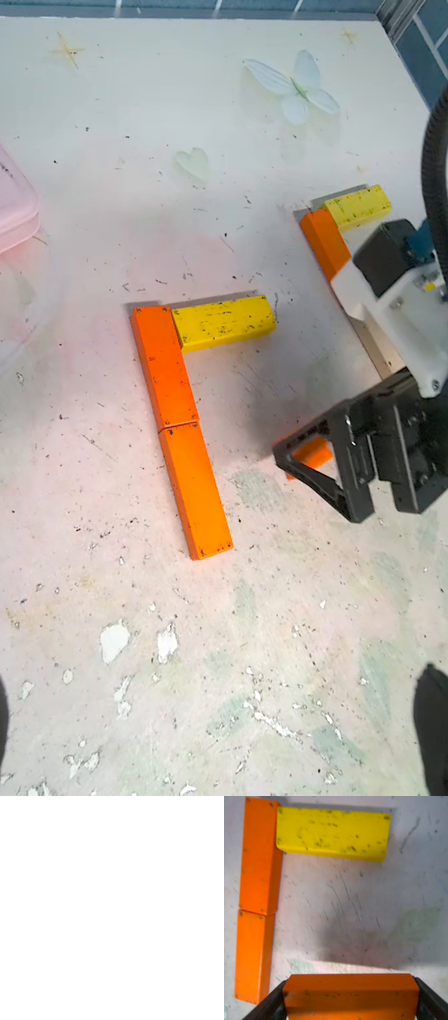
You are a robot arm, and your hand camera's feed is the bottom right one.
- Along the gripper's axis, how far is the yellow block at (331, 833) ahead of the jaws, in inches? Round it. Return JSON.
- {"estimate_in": 2}
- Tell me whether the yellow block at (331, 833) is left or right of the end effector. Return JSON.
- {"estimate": "left"}
